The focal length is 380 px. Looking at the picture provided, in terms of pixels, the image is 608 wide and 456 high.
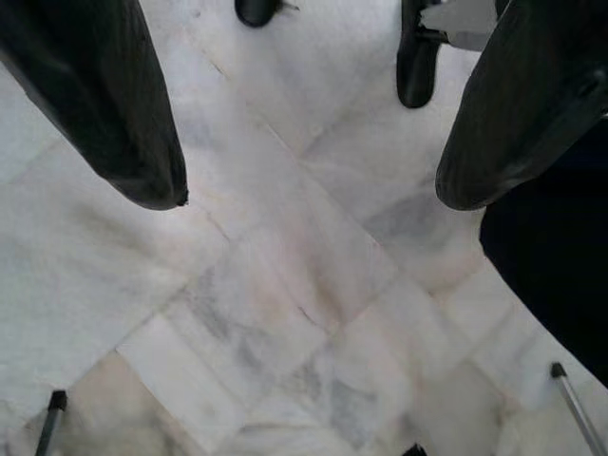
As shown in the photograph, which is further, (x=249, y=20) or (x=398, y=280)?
(x=398, y=280)

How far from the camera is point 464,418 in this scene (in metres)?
0.852

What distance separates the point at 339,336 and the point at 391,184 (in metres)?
0.308

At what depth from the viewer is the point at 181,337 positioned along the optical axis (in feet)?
2.271

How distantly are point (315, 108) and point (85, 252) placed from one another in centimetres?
45.8

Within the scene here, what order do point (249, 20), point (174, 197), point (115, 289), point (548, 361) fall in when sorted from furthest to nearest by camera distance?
point (548, 361), point (115, 289), point (249, 20), point (174, 197)

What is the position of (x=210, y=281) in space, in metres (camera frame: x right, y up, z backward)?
(-0.168, -0.084, -0.680)

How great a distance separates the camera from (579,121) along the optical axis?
0.062 metres

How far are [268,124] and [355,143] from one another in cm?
15.2

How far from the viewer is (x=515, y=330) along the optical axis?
81.5cm

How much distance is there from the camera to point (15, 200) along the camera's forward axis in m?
0.604

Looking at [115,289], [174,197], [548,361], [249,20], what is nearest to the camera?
[174,197]

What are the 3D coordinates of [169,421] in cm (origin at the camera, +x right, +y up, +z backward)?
(-26.1, -36.2, -73.0)

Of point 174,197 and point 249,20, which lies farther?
point 249,20

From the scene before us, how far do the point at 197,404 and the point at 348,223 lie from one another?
454 mm

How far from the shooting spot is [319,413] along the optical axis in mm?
775

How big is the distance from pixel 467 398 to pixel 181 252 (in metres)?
0.694

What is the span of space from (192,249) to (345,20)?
45.4cm

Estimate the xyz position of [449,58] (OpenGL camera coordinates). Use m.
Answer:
(0.247, 0.299, -0.635)

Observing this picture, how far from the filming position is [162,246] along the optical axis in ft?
2.156

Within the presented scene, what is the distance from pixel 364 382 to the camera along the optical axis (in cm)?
77.4

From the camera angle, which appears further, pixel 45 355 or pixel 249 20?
pixel 45 355

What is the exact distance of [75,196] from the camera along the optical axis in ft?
2.027
